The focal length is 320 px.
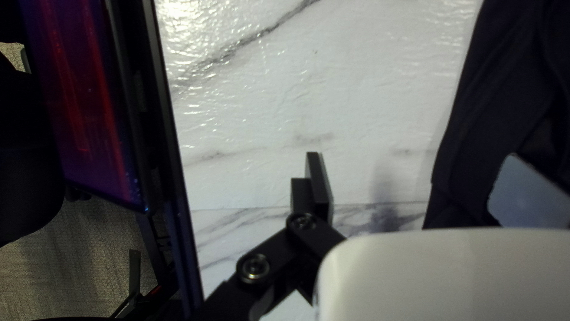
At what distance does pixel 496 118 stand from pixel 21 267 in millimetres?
1963

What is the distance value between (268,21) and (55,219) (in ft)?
5.192

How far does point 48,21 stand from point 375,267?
0.374 metres

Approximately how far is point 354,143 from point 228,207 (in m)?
0.115

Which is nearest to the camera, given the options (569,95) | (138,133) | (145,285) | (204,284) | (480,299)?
(480,299)

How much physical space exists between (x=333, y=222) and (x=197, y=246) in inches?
4.77

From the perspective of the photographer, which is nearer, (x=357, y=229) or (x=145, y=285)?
(x=357, y=229)

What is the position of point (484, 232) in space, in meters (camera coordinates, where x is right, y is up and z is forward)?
(0.049, -0.017, 0.079)

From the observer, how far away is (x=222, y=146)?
254mm

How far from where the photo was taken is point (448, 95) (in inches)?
8.86

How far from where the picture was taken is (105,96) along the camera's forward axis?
0.263 m

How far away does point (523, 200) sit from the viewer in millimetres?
131

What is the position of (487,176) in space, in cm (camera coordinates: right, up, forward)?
(13.6, -1.1, 21.7)

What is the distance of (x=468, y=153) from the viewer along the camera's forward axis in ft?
0.726

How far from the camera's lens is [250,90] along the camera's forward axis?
0.792 ft

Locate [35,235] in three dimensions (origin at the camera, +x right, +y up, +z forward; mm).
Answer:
(-1137, -344, 1432)

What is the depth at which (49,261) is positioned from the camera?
1457 millimetres

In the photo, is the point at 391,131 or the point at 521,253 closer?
the point at 521,253

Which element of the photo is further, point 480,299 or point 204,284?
point 204,284

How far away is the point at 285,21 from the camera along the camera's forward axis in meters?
0.227

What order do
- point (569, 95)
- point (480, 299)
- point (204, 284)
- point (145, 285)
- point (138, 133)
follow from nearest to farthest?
point (480, 299) < point (569, 95) < point (138, 133) < point (204, 284) < point (145, 285)

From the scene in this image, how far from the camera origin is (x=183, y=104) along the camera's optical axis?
250 millimetres

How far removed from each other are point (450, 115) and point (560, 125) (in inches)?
2.45
